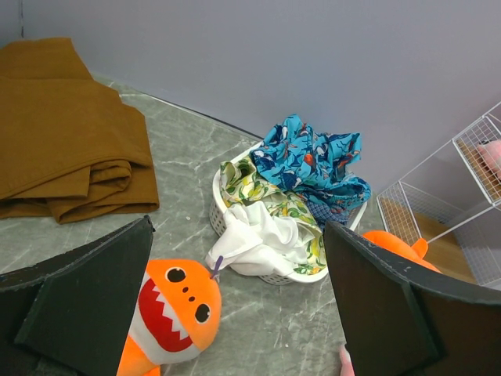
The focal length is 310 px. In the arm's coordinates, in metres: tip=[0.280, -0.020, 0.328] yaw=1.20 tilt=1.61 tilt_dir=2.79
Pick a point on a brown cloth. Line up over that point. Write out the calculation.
Brown cloth: pixel (77, 164)
Where the gripper would land: (119, 364)
Gap right in the picture: about -0.127 m
Gap up in the picture: about 0.209 m
Picture right, in the arm's axes = (cos(yaw), sin(yaw)) = (cos(1.20), sin(1.20)) = (0.362, 0.932)
Picture up, in the arm's axes = (-sin(yaw), cos(yaw)) = (-0.932, 0.362)
Move = gap right * picture right + gap up * picture up = -0.127 * (0.362, 0.932) + 0.209 * (-0.932, 0.362) = (-0.241, -0.043) m
Target = tip + move = (0.280, -0.020) + (-0.241, -0.043) = (0.039, -0.063) m
Distance to move = sqrt((-0.241)^2 + (-0.043)^2) = 0.245 m
Lined up before the move (within 0.02 m)? 0.245 >= 0.02, so no
